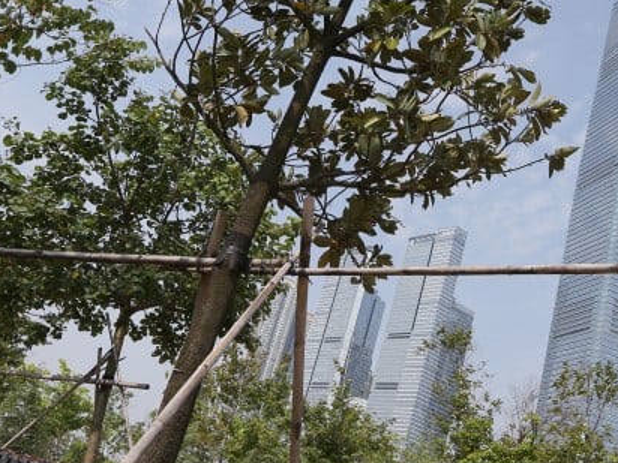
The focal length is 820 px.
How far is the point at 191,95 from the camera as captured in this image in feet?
18.0

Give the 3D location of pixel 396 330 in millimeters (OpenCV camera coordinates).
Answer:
(8616, 9655, 78972)

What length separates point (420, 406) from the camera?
3010 inches

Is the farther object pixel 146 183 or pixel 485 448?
pixel 485 448

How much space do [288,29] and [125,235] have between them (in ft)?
24.1

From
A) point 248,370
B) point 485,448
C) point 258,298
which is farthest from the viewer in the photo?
point 248,370

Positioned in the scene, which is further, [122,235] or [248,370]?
[248,370]

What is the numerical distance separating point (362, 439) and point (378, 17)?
19014 millimetres

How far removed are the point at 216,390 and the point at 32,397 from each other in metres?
30.8

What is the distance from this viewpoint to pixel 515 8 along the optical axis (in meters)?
5.14

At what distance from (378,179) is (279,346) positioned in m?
72.8

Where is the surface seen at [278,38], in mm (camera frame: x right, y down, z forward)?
(-176, -1220, 5412)

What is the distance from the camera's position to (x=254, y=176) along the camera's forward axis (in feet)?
17.4

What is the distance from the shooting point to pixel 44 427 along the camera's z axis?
38.4 meters

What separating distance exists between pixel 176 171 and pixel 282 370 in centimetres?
1916

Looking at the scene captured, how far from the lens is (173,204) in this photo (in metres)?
12.8

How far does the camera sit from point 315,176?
5414mm

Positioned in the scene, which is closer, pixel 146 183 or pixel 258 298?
pixel 258 298

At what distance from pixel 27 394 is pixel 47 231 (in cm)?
4528

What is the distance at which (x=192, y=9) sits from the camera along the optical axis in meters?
5.36

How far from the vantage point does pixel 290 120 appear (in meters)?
5.40

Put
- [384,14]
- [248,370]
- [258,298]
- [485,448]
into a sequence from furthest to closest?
[248,370]
[485,448]
[384,14]
[258,298]

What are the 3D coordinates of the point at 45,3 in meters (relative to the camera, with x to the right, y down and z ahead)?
(-2.91, -2.53, 9.89)
